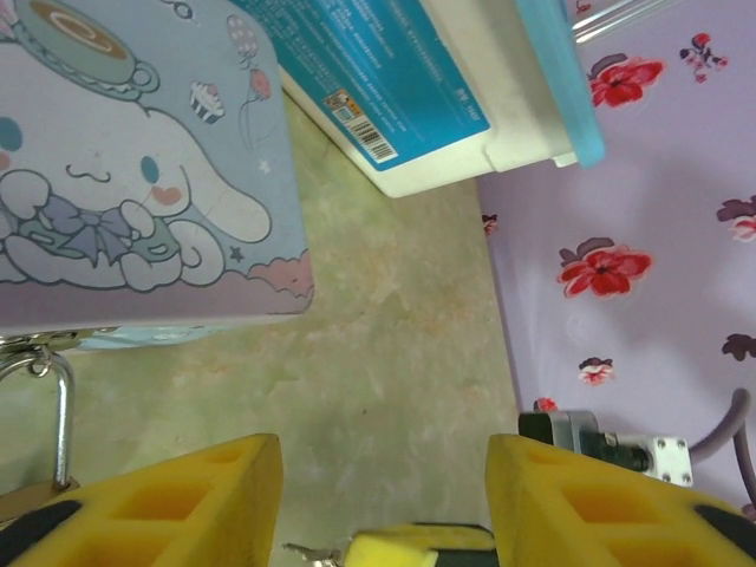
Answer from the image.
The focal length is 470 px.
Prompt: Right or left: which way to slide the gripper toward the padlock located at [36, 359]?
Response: left

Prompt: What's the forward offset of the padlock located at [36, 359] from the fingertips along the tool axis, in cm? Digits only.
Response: 3.1

